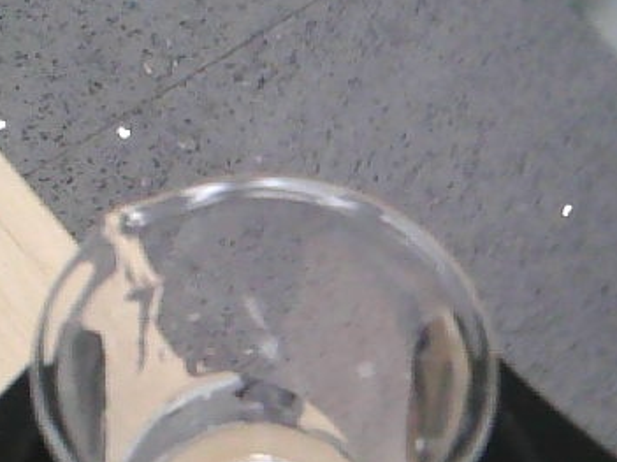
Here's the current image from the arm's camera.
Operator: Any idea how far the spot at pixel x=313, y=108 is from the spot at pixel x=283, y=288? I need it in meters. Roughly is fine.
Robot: 0.29 m.
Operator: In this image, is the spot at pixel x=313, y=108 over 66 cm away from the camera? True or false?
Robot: False.
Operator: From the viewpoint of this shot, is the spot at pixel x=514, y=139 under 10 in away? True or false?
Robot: False.
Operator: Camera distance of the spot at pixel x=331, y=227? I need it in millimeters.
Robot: 107 mm.
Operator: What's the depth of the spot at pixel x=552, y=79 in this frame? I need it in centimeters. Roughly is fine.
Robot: 47 cm.
